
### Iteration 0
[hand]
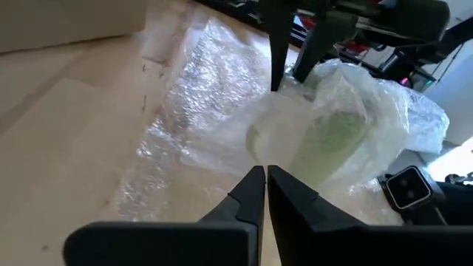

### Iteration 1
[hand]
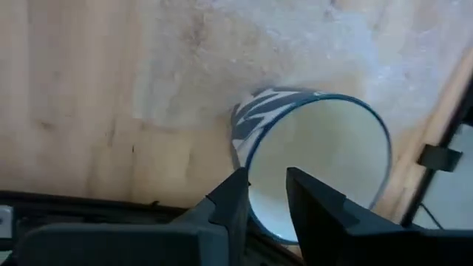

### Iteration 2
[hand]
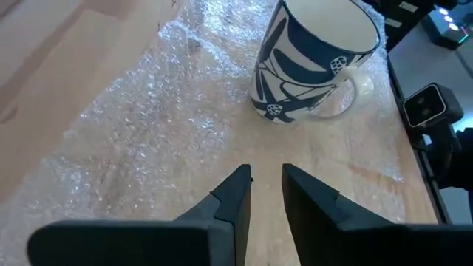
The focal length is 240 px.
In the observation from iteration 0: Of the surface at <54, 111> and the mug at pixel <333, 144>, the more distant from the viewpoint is the surface at <54, 111>.
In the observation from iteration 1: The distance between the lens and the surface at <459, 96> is 9.5 in.
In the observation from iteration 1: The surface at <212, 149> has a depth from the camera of 8.4 in.
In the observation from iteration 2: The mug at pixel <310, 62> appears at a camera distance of 6.5 in.
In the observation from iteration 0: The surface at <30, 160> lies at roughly 6.6 in from the camera.
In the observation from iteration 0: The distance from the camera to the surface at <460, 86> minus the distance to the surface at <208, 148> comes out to 74.2 in.
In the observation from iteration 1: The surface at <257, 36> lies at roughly 7.4 in from the camera.
